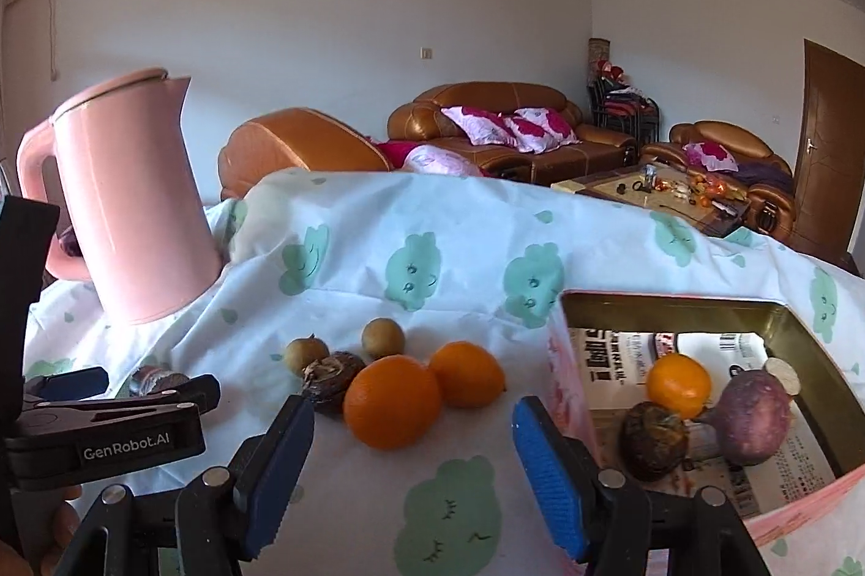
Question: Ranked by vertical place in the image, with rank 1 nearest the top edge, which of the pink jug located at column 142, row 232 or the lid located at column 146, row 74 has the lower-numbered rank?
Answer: The lid.

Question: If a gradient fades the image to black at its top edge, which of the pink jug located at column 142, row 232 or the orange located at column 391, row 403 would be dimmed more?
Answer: The pink jug.

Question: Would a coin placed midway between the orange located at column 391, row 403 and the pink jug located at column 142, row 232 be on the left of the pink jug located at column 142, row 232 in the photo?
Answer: No.

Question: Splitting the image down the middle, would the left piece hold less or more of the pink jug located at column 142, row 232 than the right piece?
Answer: More.

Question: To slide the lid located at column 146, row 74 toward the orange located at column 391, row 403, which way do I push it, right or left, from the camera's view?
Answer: Right.

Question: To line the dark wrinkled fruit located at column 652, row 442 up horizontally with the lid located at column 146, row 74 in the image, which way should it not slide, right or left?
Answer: Right.

